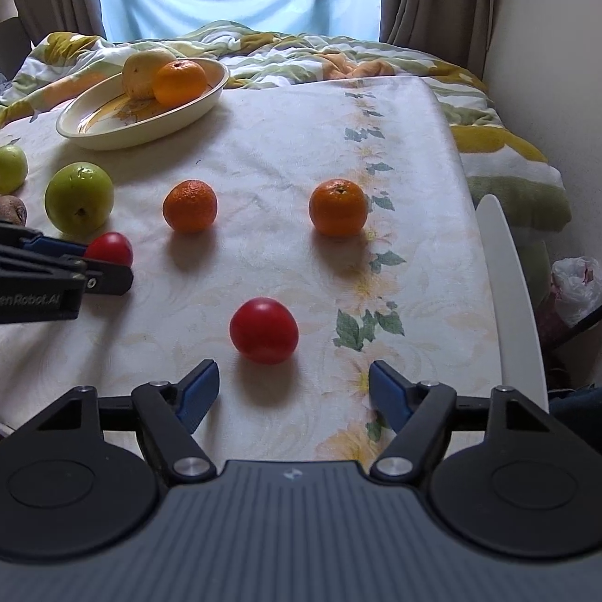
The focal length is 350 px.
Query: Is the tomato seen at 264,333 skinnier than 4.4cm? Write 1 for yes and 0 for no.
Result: 1
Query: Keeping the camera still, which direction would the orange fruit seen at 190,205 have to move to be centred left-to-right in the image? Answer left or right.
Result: right
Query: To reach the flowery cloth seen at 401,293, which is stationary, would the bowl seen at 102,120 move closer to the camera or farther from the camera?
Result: closer
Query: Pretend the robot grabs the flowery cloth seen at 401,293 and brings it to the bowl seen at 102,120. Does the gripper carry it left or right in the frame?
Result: left
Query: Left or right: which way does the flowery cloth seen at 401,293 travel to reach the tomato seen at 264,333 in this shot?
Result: left
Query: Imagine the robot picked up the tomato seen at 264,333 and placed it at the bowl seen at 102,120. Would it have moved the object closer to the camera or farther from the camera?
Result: farther
